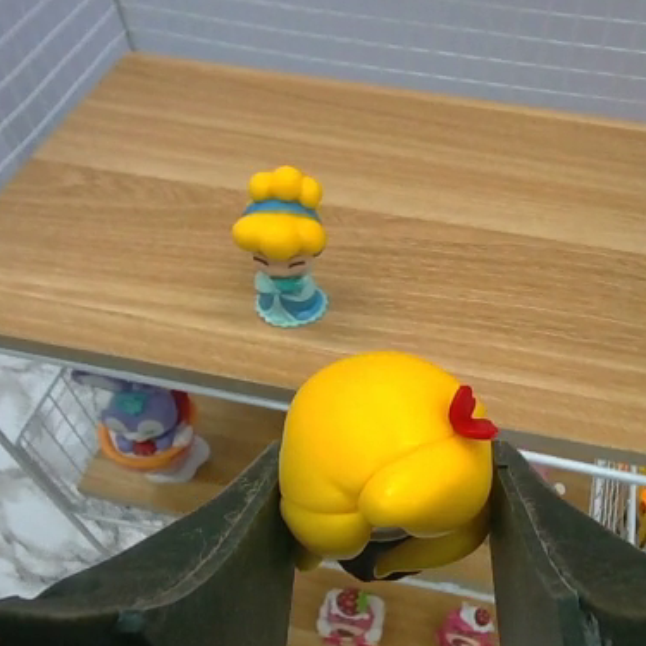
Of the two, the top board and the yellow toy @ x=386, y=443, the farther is the top board.
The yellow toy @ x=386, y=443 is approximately 1.4 inches in width.
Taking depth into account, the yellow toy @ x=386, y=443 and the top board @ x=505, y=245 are 7.2 inches apart.
